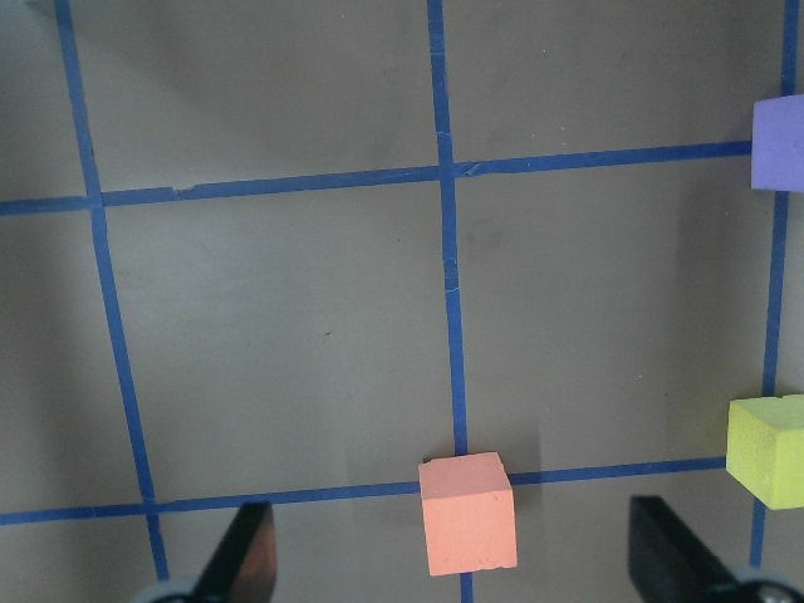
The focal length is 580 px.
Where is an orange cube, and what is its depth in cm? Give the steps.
Pixel: (467, 495)
Edge pixels: (462, 456), (474, 569)
Size in the image = √((474 - 462)² + (569 - 456)²) = 114 px
Actual size ≈ 7.8 cm
Distance = focal length × actual size / size in the image = 580 × 7.8 / 114 = 39.7 cm
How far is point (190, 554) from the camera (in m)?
0.467
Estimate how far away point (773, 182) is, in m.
0.383
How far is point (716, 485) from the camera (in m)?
0.461
